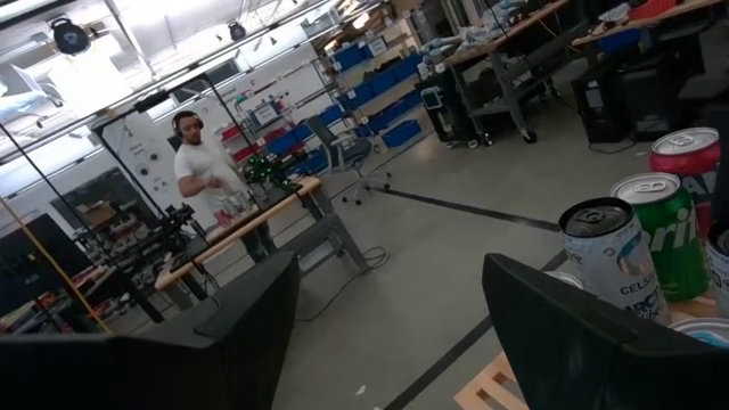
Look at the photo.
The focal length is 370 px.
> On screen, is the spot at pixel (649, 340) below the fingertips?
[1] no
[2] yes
2
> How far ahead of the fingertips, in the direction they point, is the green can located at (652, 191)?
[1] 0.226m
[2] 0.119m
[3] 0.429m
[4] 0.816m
1
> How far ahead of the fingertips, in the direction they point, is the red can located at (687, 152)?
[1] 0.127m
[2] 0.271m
2
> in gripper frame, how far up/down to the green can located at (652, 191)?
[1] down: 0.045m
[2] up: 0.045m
1
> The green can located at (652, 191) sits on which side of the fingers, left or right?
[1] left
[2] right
2
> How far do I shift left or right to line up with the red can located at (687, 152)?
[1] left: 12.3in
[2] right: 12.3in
2
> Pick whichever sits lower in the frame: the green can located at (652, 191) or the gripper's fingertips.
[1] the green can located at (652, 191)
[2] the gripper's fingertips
2
